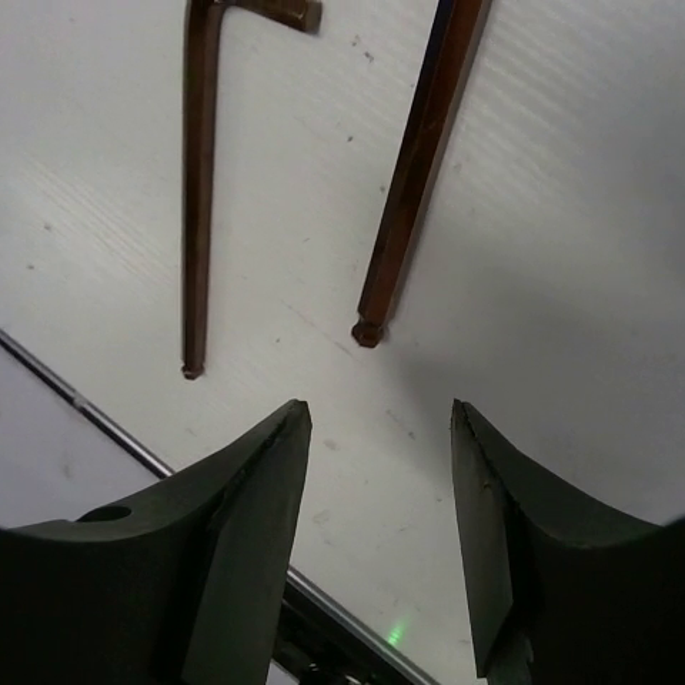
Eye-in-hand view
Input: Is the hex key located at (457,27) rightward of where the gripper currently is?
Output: yes
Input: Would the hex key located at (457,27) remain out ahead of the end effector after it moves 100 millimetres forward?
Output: no
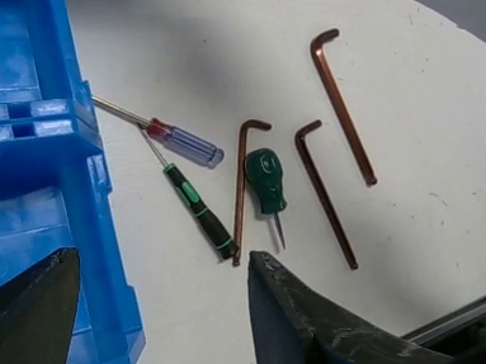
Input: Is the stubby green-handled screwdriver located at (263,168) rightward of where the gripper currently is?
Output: yes
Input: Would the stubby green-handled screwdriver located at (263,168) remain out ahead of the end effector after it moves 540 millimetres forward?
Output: no
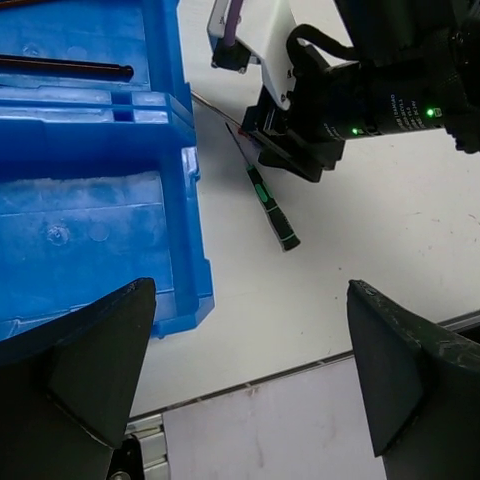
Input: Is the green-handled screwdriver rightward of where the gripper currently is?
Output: yes
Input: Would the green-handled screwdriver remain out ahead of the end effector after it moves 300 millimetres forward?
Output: no
